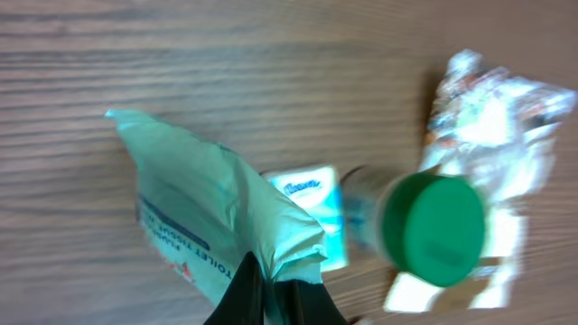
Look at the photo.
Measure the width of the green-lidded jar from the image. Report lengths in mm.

57

